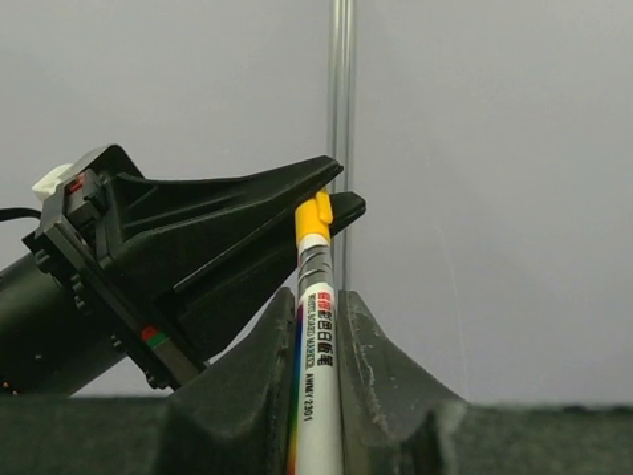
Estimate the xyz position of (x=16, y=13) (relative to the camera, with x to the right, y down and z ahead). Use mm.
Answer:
(-323, -241, 614)

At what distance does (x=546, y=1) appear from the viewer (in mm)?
699

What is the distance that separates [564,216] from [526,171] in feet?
0.25

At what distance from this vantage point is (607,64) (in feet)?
2.15

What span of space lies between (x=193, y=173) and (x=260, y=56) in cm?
20.6

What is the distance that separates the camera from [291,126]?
857 mm

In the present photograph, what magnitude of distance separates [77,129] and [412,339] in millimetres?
536

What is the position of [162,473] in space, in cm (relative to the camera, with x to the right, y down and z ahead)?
(-1.0, 1.5, 3.7)

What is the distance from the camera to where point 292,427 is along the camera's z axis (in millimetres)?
99

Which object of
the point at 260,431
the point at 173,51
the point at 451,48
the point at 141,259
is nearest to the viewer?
the point at 260,431

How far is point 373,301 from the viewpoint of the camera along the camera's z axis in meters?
0.90

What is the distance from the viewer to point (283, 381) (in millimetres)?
95

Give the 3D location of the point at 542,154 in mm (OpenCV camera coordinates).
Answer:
(281, -103, 710)

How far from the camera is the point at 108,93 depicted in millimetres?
676

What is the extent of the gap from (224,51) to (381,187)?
0.30 metres

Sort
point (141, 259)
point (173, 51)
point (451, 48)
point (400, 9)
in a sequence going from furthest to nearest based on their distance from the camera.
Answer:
point (400, 9) → point (451, 48) → point (173, 51) → point (141, 259)

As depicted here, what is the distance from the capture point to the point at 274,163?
2.747ft

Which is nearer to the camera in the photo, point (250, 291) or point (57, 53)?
point (250, 291)

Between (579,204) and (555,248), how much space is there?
6.1 cm

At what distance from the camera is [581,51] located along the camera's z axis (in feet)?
2.21

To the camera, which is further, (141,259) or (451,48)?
(451,48)

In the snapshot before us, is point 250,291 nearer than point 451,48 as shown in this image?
Yes

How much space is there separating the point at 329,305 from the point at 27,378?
0.438 feet
